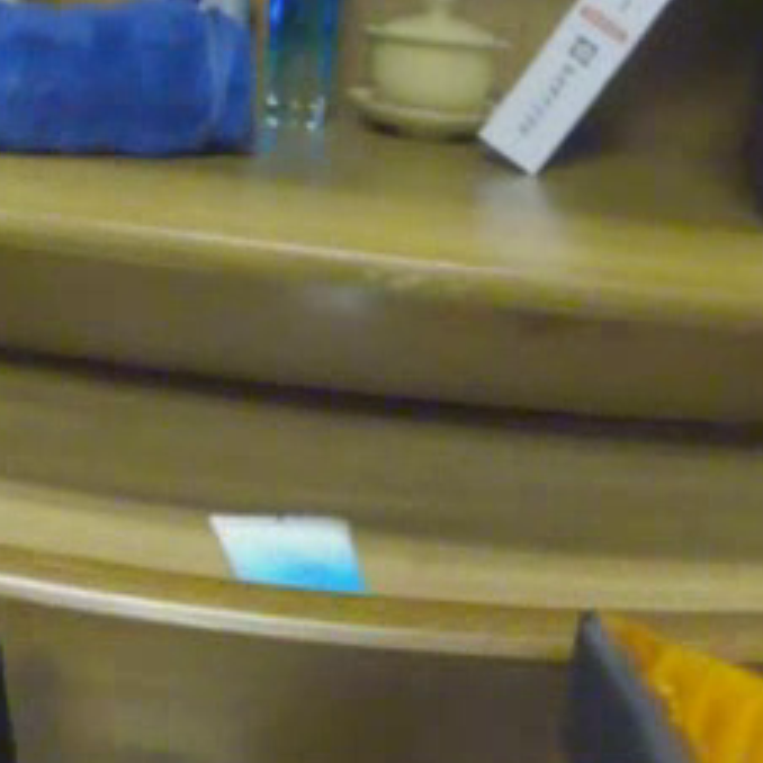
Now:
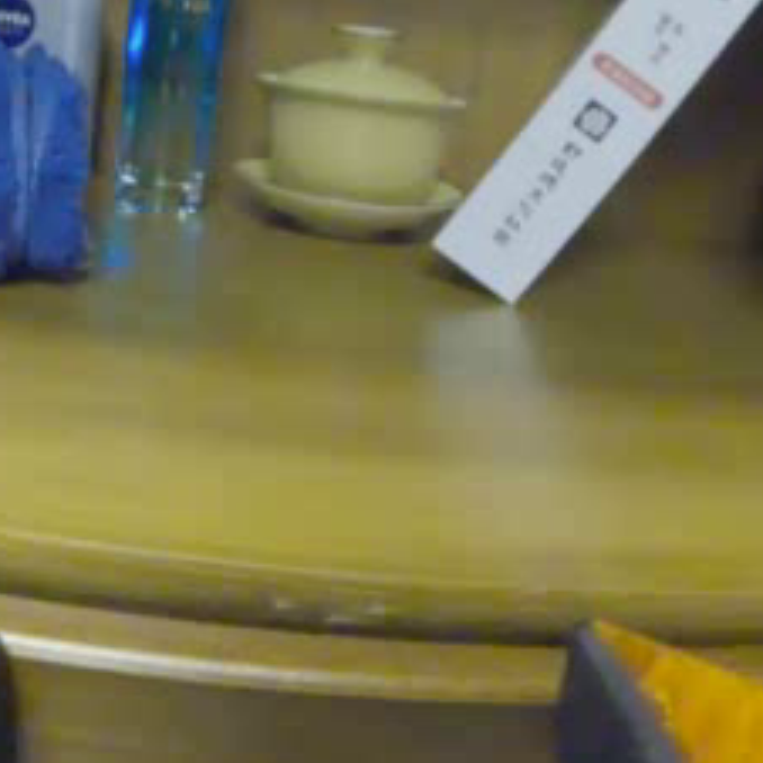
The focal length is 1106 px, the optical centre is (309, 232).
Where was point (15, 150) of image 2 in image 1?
[211, 70]
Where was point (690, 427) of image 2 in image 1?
[623, 228]
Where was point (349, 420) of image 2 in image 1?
[413, 214]
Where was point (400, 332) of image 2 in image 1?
[452, 182]
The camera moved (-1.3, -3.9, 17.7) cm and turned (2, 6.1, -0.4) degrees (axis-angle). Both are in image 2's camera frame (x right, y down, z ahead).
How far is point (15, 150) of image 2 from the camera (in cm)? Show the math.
Match in image 1: (211, 70)
Lens distortion: too large to triangulate
Estimated depth ≈ 27.9 cm
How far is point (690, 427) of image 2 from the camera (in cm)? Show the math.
Match in image 1: (623, 228)
Lens distortion: too large to triangulate
Estimated depth ≈ 24.5 cm
